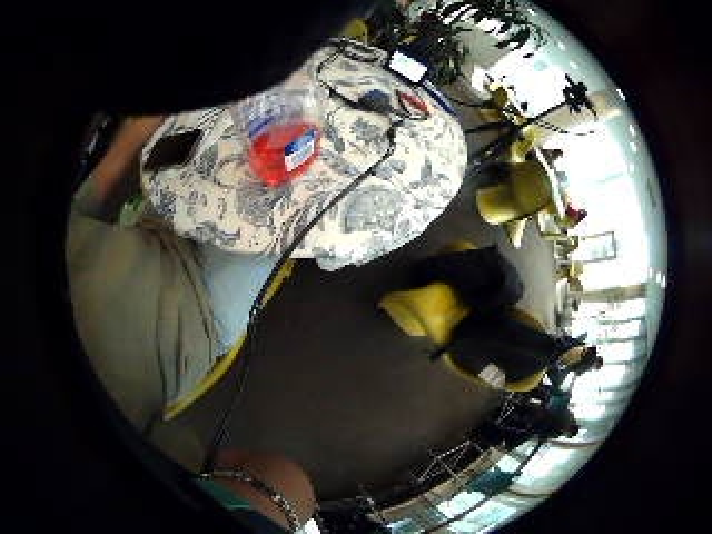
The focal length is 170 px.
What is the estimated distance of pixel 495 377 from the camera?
1.524 ft

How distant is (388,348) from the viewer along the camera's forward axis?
977 millimetres

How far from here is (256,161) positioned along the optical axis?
0.16 metres

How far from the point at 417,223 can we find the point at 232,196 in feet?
0.96

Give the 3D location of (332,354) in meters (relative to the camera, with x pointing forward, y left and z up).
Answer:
(0.874, 0.164, -0.552)

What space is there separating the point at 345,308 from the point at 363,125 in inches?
34.41

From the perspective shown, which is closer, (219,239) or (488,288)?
(219,239)

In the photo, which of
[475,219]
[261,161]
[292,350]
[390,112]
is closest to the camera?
[261,161]

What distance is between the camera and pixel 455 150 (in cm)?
36.8

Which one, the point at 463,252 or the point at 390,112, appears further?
the point at 463,252

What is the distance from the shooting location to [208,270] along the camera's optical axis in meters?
0.28

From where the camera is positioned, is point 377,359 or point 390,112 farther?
point 377,359

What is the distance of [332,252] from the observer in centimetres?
23.2

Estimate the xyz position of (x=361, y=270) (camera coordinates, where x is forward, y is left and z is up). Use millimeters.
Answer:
(1030, 3, -84)

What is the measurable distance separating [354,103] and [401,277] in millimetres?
982

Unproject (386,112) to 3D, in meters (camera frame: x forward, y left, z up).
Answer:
(0.301, -0.052, 0.314)

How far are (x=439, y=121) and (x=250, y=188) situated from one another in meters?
0.50

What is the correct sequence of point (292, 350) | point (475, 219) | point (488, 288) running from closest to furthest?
point (488, 288)
point (292, 350)
point (475, 219)

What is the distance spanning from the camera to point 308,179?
0.23m

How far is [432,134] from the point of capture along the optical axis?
34.8cm

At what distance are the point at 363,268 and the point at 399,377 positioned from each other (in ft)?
2.49

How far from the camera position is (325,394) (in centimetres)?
81.2

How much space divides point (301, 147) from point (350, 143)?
0.437 feet
